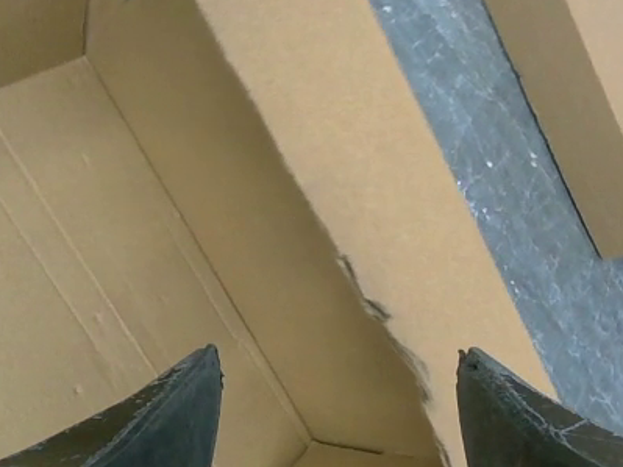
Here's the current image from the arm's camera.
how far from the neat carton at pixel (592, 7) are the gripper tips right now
about 0.428 meters
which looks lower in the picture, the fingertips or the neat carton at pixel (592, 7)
the fingertips
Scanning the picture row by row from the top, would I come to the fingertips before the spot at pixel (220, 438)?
yes
